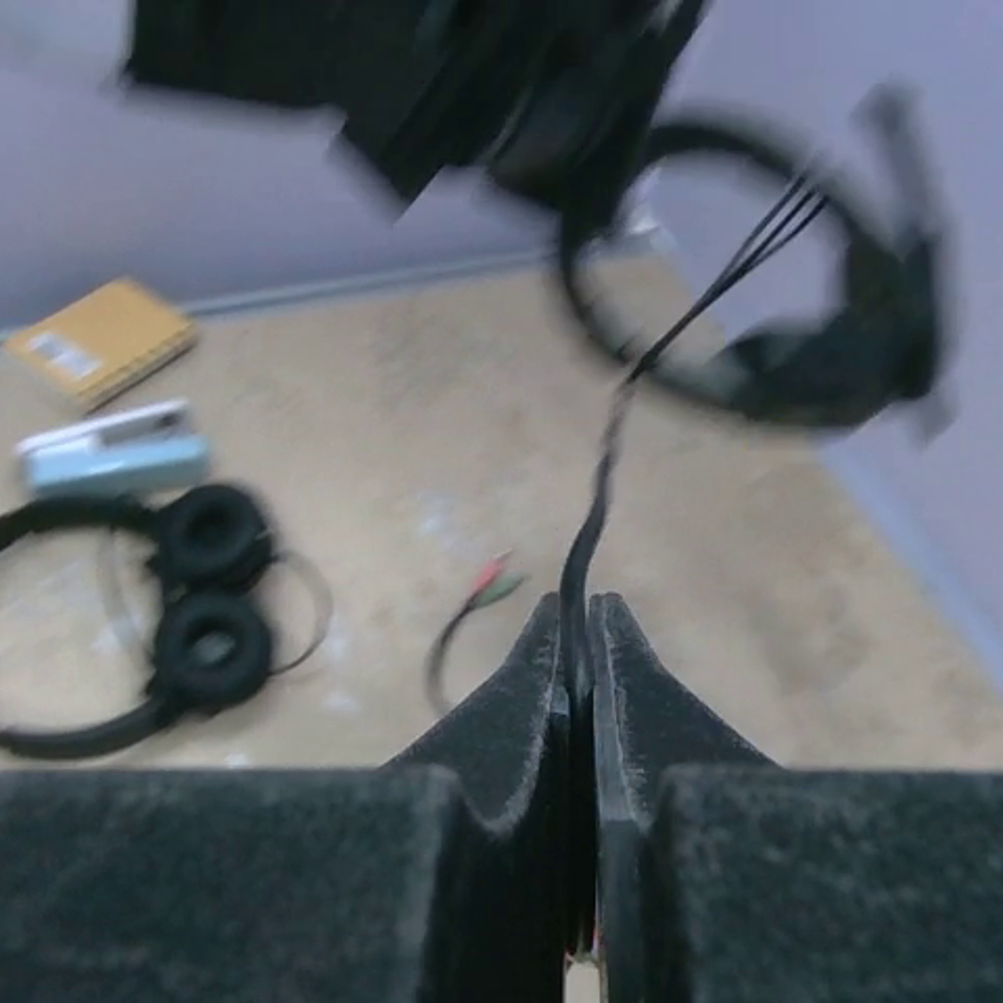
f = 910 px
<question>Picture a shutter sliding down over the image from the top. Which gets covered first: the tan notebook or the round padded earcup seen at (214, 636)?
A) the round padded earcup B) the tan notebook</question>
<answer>B) the tan notebook</answer>
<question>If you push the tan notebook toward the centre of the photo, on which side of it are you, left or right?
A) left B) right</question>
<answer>A) left</answer>
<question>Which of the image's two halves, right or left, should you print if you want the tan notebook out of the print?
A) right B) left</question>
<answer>A) right</answer>
